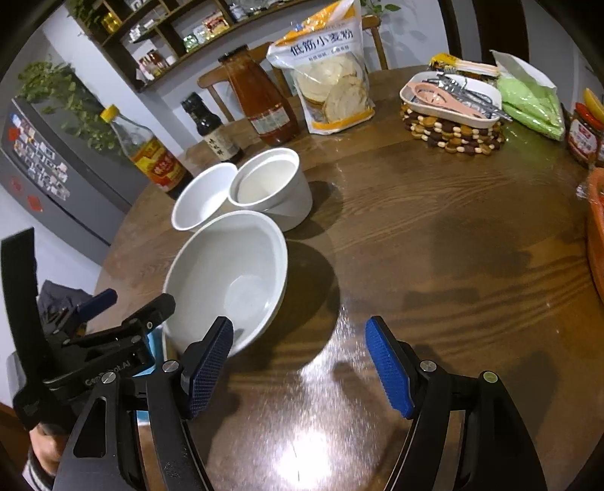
Operator: Given 8 cm, is the spot at [394, 280] nearer the camera than that? Write 1 for yes and 0 for no.
Robot: 0
Operator: Give an estimate of the distance between the spot at [394, 280] and the spot at [163, 315]. No need to be exact.
Robot: roughly 19 cm
Operator: I want to know how far the spot at [261, 111] is from the spot at [172, 113]. No need to be exact.
Robot: roughly 126 cm
Operator: What's the depth of the spot at [261, 111] in this frame? No need to be exact.
Robot: roughly 29 cm
Operator: Please determine how far apart the spot at [259, 102] and the spot at [328, 355] are. No need to be exact.
Robot: roughly 33 cm
Operator: Please tell me whether the spot at [328, 355] or the spot at [259, 102] is farther from the camera.
Robot: the spot at [259, 102]
